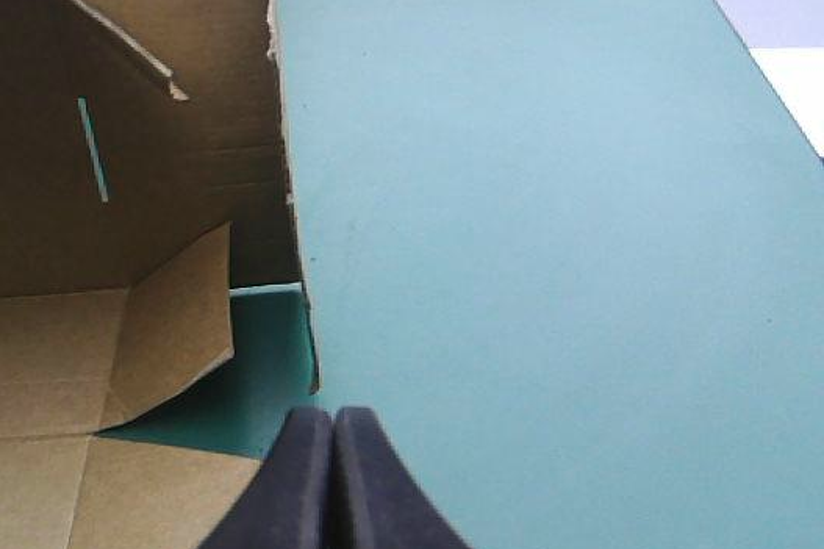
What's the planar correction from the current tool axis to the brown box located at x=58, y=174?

The sideways and vertical offset from the gripper's axis to the brown box located at x=58, y=174 is 134 millimetres left and 24 millimetres down.

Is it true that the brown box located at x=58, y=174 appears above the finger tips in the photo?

Yes.

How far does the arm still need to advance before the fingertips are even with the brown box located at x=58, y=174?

Only counting the approach direction, the brown box located at x=58, y=174 is forward of the fingertip plane by 274 millimetres.

